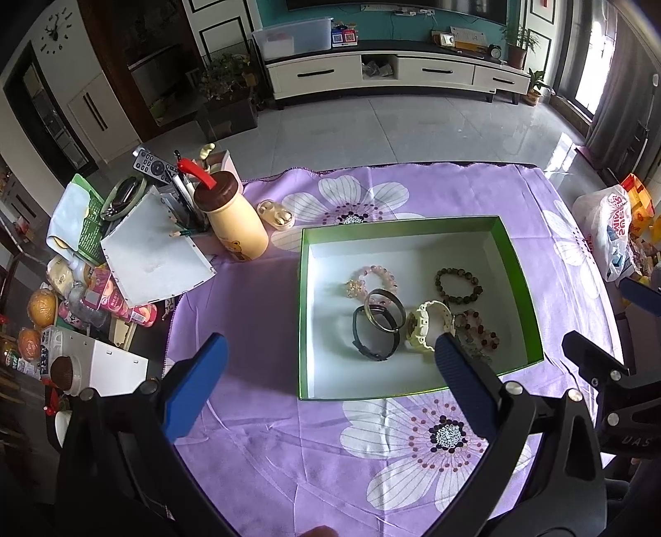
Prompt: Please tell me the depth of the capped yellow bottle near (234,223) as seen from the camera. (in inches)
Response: 12.9 in

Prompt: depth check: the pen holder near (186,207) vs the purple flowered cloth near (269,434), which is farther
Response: the pen holder

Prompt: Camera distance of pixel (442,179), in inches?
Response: 17.4 in

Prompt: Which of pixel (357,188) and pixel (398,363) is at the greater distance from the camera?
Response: pixel (357,188)

